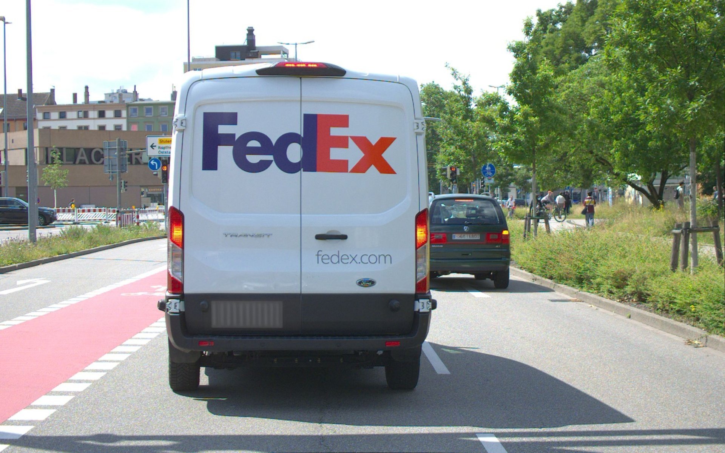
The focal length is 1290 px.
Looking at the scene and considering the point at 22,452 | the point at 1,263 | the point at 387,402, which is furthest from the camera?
the point at 1,263

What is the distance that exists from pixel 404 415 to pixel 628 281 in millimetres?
11039

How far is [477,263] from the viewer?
23.0 metres

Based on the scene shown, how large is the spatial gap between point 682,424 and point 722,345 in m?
4.98

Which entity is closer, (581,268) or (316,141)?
(316,141)

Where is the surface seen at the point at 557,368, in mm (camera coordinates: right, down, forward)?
(1842, 1360, 12099)

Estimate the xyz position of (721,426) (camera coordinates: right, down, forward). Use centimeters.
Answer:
(251, 141, 898)

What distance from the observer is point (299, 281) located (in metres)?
9.21

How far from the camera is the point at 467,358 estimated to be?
12780 millimetres

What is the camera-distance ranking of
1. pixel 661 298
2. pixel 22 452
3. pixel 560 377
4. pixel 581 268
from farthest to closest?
pixel 581 268 > pixel 661 298 > pixel 560 377 > pixel 22 452

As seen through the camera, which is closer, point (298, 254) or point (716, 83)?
point (298, 254)

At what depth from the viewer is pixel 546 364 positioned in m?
12.5

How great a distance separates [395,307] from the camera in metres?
9.24

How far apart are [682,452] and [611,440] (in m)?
0.50

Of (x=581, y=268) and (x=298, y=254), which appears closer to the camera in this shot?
(x=298, y=254)

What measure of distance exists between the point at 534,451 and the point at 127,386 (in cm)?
397

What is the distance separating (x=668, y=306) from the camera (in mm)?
17001

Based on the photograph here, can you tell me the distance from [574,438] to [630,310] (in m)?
9.96

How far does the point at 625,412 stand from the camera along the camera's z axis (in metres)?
9.54

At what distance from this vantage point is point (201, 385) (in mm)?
9970

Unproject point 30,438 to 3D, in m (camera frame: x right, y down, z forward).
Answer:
(-2.12, 1.39, 8.34)

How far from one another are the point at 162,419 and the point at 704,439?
3700 millimetres

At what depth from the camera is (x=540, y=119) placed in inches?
1195
